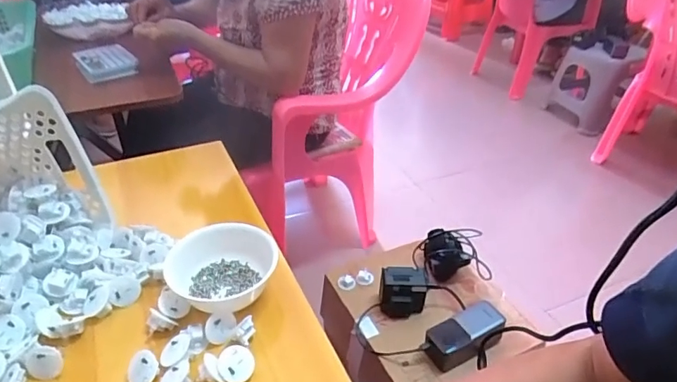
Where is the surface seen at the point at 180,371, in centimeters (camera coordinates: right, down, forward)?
(-14.2, 16.2, 42.8)

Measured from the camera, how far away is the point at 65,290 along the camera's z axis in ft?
1.664

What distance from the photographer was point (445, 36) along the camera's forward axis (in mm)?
2786

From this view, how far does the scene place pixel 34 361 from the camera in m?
0.437

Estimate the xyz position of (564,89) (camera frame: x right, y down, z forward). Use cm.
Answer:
(92.0, -41.5, 194.8)

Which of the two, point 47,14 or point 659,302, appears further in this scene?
point 47,14

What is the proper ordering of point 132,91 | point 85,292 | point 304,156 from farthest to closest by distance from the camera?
point 304,156, point 132,91, point 85,292

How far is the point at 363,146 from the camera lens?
1.173m

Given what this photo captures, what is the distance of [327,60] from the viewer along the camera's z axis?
1.000 meters

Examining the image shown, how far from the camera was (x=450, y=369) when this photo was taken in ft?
2.477

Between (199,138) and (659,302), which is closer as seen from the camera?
(659,302)

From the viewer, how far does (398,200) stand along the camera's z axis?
158.3 cm

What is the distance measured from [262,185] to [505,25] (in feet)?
5.938

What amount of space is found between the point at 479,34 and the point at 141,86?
2.281 meters

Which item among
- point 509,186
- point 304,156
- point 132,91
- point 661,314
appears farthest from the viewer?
point 509,186

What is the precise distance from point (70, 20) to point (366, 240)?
0.904 m

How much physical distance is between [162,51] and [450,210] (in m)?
1.070

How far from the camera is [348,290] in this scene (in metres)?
0.892

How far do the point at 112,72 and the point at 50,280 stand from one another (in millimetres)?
554

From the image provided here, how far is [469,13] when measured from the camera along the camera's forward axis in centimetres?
271.9

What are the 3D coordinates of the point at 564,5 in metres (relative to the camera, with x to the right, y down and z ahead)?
(0.922, -0.755, 1.953)

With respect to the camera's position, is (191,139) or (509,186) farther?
(509,186)

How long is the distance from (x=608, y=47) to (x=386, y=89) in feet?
4.186
